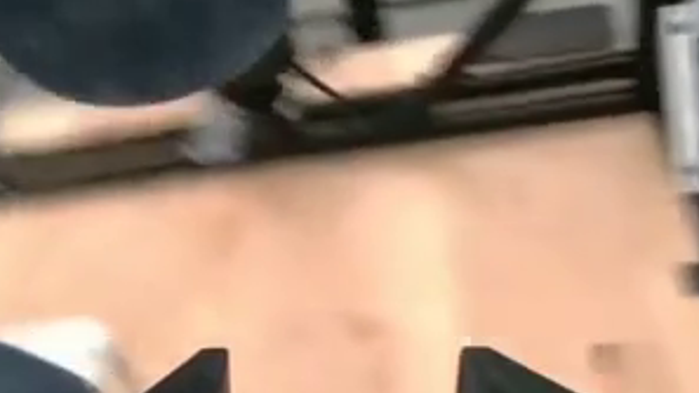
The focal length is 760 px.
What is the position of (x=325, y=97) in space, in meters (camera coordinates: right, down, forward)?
(-0.027, -0.103, 0.810)

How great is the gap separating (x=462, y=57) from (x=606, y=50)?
17.0cm

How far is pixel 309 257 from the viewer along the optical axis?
26.86 inches

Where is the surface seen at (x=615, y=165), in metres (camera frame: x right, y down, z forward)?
(0.229, -0.025, 0.695)

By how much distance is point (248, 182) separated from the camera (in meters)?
0.78

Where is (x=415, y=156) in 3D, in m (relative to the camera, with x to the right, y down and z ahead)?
(0.061, -0.038, 0.755)

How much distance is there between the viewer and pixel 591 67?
77.0cm

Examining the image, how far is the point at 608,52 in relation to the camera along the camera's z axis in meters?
0.79

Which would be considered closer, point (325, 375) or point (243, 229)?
point (325, 375)

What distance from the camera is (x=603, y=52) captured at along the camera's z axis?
78.6cm

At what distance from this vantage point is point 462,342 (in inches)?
23.08

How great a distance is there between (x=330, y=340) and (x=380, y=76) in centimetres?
34.9

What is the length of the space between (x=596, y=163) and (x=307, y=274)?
0.899 ft

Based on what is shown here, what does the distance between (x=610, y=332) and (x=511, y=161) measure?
208mm

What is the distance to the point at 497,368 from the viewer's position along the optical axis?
0.10 meters

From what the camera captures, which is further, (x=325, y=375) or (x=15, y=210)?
(x=15, y=210)

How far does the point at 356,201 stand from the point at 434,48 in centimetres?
23.8

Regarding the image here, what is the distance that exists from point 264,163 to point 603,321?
1.220ft

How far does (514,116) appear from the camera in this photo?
2.452ft

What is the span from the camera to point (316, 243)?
69.5cm

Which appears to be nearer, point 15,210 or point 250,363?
point 250,363
